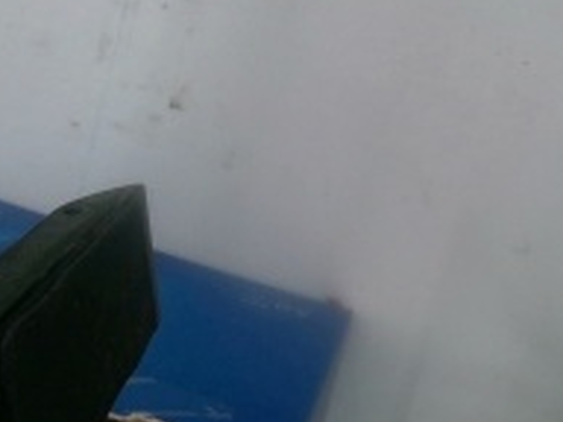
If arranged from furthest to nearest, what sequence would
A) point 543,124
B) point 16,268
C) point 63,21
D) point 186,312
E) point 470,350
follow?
point 63,21 → point 470,350 → point 543,124 → point 186,312 → point 16,268

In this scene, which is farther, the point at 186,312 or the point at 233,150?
the point at 233,150

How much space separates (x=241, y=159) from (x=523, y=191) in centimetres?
14.7

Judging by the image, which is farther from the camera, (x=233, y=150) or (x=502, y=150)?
(x=233, y=150)

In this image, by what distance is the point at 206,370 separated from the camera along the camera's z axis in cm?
23.4

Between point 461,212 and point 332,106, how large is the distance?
8.6cm

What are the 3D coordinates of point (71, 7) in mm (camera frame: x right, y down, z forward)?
(-112, -110, 353)

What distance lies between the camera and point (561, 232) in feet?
1.014

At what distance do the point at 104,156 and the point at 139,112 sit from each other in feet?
0.103

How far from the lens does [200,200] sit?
349 mm

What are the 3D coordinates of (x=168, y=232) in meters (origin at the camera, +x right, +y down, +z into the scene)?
(-0.059, 0.011, 0.355)

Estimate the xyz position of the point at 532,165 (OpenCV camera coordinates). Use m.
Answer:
(0.127, -0.023, 0.308)

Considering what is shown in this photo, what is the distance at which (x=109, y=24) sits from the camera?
13.76 inches

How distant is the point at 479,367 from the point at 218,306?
0.139 m

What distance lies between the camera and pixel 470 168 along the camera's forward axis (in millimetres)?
315

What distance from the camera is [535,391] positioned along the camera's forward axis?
32.2 cm

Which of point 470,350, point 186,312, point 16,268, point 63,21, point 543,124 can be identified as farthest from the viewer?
point 63,21

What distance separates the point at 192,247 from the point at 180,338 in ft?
0.335

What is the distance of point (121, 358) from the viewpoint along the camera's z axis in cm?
9.5

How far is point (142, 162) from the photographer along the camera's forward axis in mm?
354

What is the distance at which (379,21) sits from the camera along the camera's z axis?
12.46 inches

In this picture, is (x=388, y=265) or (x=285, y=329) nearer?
(x=285, y=329)

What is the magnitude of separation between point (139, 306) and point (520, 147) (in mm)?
257
